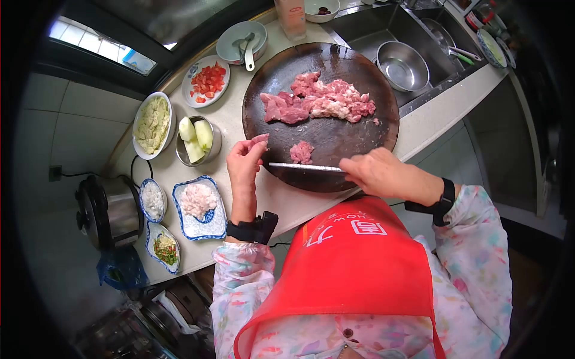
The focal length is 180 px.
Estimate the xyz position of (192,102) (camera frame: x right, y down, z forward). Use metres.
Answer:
(-0.303, -0.216, 0.466)

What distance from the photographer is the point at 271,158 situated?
41.9 centimetres

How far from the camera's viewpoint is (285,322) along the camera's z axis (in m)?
0.156

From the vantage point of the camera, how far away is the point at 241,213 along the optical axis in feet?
1.005

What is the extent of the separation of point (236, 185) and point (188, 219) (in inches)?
12.56

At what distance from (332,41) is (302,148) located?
1.182 ft

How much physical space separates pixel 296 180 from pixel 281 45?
414 mm

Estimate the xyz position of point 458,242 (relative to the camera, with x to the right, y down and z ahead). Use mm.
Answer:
(269, 111, 187)

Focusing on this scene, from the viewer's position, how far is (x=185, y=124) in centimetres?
41.9

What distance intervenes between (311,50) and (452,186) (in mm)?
448

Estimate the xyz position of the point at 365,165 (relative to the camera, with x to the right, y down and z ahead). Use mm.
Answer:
(110, -13, 262)

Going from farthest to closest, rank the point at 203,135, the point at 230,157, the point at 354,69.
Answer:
the point at 203,135, the point at 354,69, the point at 230,157

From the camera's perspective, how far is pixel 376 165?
0.841 ft

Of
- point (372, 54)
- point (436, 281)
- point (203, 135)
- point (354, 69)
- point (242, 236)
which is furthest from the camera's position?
point (372, 54)

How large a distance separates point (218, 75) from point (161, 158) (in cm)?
34.6

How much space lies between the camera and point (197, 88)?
465 mm

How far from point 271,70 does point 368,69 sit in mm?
252

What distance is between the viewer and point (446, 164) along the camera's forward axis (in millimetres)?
1232

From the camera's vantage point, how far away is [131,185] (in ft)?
1.717

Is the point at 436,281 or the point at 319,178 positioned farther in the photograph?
the point at 319,178

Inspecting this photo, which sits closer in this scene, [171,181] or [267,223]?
[267,223]

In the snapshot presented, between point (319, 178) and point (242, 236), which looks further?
point (319, 178)

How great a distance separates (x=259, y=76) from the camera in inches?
16.65
